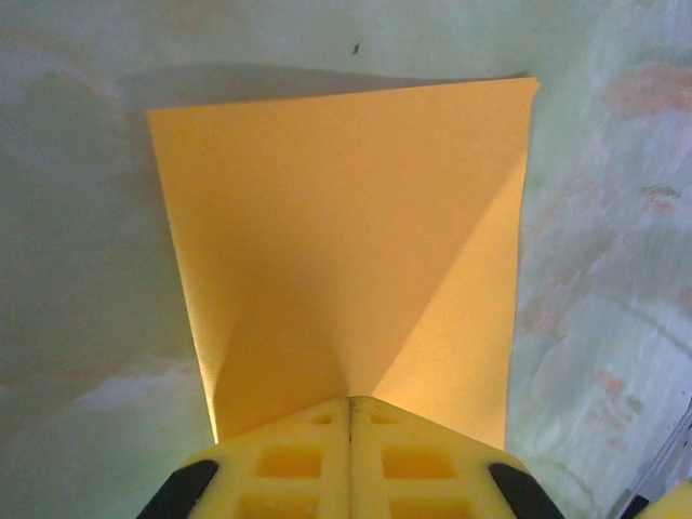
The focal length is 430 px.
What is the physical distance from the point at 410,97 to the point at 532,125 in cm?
5.2

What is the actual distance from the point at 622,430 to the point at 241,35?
34.2 centimetres

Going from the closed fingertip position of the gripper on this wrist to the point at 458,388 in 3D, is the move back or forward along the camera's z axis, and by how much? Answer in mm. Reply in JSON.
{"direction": "forward", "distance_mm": 30}

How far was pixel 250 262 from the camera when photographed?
69 millimetres

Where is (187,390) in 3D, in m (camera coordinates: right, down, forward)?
(-0.026, 0.021, 0.068)

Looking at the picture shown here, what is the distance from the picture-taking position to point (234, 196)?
0.065 meters

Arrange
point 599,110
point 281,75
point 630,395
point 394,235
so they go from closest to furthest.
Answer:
point 281,75
point 394,235
point 599,110
point 630,395

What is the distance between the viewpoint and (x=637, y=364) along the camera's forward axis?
27.2 centimetres

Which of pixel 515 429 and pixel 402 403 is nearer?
pixel 402 403

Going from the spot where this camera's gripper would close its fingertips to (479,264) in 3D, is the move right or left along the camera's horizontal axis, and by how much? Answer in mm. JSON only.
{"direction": "right", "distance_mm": 35}

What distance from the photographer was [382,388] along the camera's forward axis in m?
0.101

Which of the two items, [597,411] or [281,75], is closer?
[281,75]

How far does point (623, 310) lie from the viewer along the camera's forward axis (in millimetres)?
220

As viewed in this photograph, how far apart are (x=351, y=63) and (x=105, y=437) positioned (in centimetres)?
7.1

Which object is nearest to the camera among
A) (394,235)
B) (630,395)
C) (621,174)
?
(394,235)

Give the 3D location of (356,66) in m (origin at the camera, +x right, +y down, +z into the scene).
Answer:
(0.002, -0.034, 0.074)

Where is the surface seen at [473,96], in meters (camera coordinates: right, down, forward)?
(0.029, -0.037, 0.096)

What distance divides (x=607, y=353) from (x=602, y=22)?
0.162 metres

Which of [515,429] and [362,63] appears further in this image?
[515,429]

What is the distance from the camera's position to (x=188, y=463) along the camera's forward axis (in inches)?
2.54

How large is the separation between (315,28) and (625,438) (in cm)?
35.5

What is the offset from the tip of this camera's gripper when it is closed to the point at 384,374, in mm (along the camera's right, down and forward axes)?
(8, -3, 5)

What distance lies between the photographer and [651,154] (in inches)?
7.42

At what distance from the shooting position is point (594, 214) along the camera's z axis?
16.2cm

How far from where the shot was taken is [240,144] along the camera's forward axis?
0.208ft

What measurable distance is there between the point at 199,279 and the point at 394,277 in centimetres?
4.4

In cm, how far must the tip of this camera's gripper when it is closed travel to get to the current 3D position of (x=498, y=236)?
6.0
